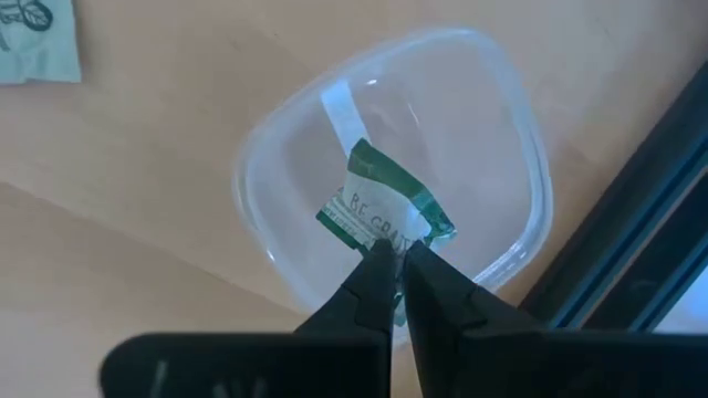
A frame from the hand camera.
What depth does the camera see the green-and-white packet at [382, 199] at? 102 mm
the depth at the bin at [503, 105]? 160 mm
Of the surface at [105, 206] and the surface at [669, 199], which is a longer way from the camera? the surface at [669, 199]
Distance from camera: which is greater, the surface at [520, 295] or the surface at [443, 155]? the surface at [520, 295]
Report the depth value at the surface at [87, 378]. 143 mm
